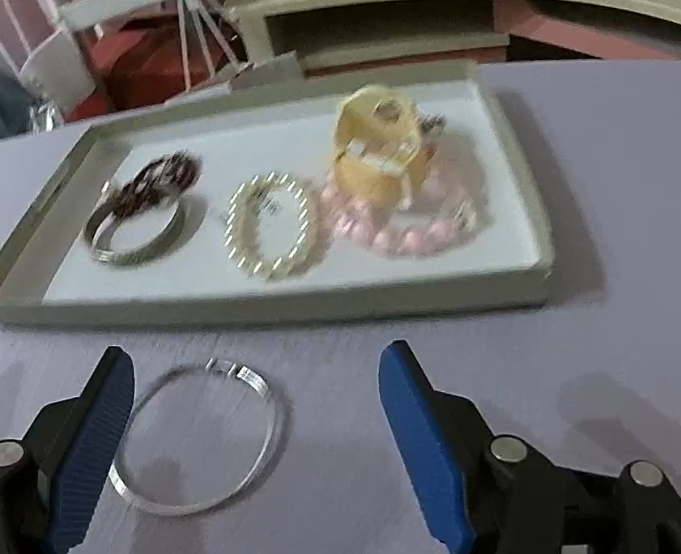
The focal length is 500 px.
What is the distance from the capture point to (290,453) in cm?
18.1

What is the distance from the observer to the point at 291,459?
0.179 m

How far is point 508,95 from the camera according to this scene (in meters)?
0.324

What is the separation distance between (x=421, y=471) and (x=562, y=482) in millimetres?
28

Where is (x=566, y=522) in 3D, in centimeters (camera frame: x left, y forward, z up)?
(-4.0, 7.2, -4.2)

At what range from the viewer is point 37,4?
864mm

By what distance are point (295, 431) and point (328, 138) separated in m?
0.199

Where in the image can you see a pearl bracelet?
(271,232)

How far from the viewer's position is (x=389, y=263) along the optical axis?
0.772ft

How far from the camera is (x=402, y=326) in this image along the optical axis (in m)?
0.212

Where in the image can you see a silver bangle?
[142, 232]

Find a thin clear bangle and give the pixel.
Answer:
(198, 442)

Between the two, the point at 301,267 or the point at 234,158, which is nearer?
the point at 301,267

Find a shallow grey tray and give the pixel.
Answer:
(478, 259)

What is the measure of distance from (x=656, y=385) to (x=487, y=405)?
0.072m

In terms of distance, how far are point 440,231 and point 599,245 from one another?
0.266 ft

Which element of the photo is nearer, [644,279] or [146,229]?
[644,279]

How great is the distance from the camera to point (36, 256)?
0.277 m

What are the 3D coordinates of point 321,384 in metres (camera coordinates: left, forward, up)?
(0.007, 0.200, -0.043)

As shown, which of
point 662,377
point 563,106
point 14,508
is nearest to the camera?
point 14,508

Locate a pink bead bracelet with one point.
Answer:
(415,234)

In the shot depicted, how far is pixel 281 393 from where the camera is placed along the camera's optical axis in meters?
0.199
